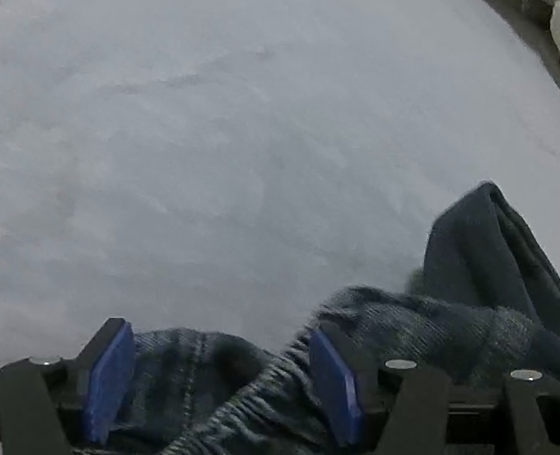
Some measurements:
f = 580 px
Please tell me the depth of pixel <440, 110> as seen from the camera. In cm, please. around 56.2 centimeters
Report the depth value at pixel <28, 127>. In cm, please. around 33.7 centimeters
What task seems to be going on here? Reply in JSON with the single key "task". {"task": "handling a piece of clothing or cloth with the gripper"}
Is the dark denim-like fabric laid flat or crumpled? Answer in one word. Crumpled
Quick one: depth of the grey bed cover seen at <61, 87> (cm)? around 37.9 centimeters
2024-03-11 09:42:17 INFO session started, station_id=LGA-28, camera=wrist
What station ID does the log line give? LGA-28
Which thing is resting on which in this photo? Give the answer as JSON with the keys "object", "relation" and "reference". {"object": "dark blue fabric", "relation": "on", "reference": "pale grey surface"}
